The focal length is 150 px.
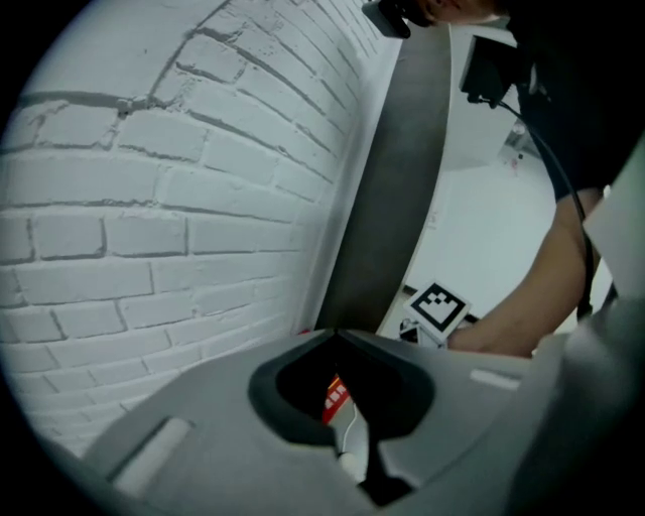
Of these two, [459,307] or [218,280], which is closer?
[459,307]

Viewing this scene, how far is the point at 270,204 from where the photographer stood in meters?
0.267

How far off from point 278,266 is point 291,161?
8.87 inches

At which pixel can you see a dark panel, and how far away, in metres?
[397, 182], 0.355 metres

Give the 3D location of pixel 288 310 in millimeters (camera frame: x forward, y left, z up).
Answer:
(429, 107, -162)

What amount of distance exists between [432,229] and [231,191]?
3.337 meters

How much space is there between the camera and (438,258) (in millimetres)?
2540

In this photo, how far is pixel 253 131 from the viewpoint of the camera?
0.612ft

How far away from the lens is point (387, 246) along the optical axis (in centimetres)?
37.8

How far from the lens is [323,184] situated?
1.151 ft

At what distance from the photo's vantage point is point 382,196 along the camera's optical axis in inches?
14.96

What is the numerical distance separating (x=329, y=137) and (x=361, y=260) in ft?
1.068

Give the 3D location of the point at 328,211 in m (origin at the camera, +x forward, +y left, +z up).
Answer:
(0.401, -0.009, 0.123)

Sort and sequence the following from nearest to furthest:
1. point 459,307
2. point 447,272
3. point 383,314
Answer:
point 459,307, point 383,314, point 447,272

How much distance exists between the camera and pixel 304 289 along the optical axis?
44.9 cm

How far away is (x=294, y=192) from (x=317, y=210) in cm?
8.6

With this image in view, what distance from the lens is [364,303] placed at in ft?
1.364

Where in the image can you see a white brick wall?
[151,203]

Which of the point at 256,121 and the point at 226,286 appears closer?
the point at 256,121
